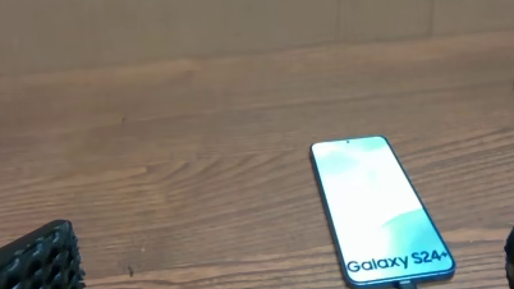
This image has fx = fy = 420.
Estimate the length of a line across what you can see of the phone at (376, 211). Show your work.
Actual size ≈ 7.4 cm
Endpoints: (330, 225), (419, 200)
Size in the image = √((419 - 330)² + (225 - 200)²) = 92 px
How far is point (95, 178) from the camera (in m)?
0.39
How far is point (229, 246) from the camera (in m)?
0.31
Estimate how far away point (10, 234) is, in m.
0.33
